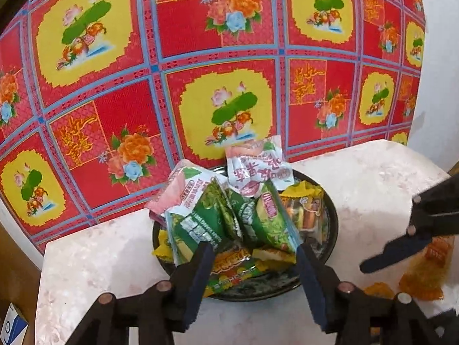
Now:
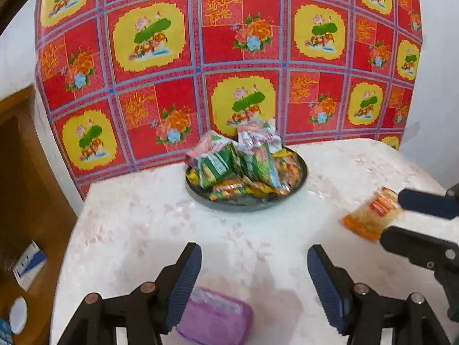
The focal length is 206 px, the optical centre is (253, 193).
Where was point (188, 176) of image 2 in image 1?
[156, 249]
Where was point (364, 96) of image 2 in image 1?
[375, 89]
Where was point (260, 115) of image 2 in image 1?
[251, 126]
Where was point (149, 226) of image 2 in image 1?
hidden
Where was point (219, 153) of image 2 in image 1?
[198, 209]
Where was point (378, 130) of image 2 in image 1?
[388, 128]
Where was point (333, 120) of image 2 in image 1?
[344, 122]
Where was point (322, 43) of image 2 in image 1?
[328, 21]
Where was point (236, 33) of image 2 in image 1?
[209, 8]
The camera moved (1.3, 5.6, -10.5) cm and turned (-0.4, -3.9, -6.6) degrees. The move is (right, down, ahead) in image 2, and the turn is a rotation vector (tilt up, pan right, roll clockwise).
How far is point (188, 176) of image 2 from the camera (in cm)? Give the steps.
Same point in image 1: (156, 249)
Lens distortion: too large to triangulate
Depth by eye ≈ 26.0 cm
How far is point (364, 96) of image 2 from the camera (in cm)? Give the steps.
Same point in image 1: (375, 89)
Lens distortion: too large to triangulate
Depth by eye ≈ 38.2 cm
